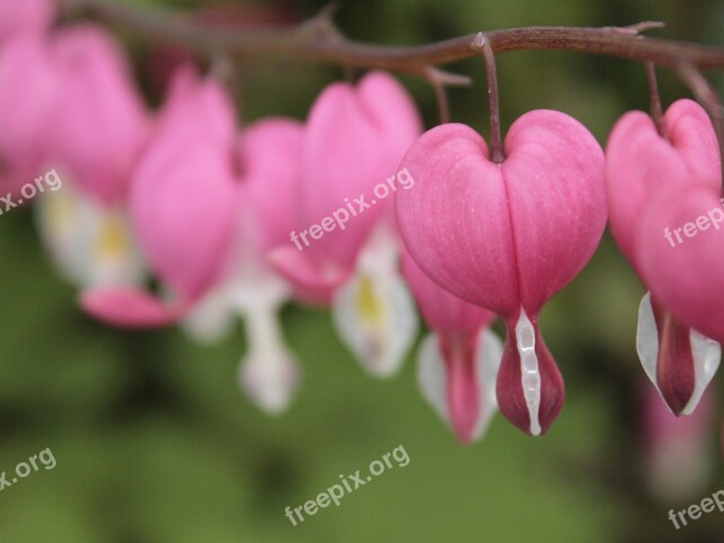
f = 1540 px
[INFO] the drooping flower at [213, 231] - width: 1.9 cm
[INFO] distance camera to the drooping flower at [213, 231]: 13.4 cm
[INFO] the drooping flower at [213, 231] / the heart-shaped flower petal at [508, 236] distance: 3.8 cm
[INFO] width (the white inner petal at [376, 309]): 0.7 cm
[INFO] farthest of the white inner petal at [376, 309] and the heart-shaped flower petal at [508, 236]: The white inner petal
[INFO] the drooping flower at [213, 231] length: 3.0 cm
